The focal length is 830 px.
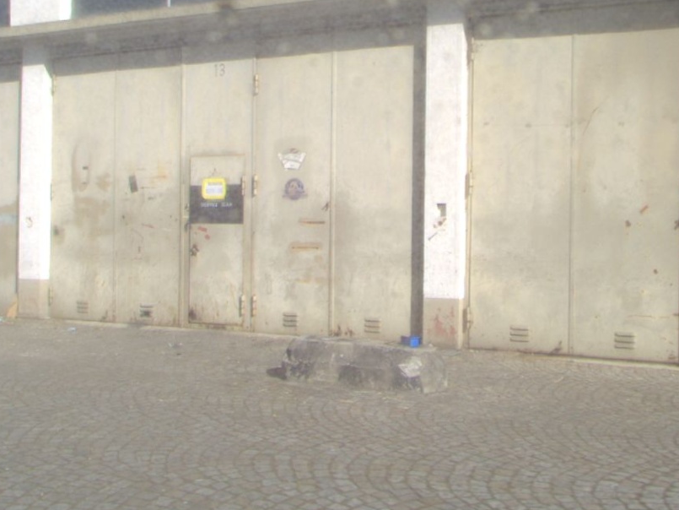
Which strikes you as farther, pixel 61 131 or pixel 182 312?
pixel 61 131

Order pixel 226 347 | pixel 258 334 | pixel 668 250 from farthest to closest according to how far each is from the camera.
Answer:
pixel 258 334 > pixel 226 347 > pixel 668 250

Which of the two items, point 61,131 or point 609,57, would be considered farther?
point 61,131

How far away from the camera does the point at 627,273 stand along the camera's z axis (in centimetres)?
853

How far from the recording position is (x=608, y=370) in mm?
8393

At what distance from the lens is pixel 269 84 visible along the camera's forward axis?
1016 cm

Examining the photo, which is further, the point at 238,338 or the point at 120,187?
the point at 120,187

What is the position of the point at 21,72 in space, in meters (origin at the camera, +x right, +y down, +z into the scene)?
(-4.62, -2.55, 11.84)

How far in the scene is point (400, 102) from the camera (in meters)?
9.47

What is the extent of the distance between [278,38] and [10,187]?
472 cm

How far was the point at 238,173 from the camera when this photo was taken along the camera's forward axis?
10368mm

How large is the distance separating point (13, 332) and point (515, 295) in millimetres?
6211

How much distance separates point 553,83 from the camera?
8771mm

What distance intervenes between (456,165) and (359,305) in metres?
1.94

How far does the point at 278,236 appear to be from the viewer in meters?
10.1

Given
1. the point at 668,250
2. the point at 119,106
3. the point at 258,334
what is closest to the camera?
the point at 668,250

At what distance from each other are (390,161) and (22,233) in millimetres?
5565

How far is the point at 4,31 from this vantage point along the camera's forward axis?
445 inches

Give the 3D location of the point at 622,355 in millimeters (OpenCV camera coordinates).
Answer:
(2875, 972, 8576)

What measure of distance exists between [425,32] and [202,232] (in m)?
3.69

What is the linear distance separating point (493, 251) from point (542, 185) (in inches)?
33.8

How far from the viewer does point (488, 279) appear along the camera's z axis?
9.12 m

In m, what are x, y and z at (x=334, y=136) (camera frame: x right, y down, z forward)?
(-0.06, -1.37, 9.82)
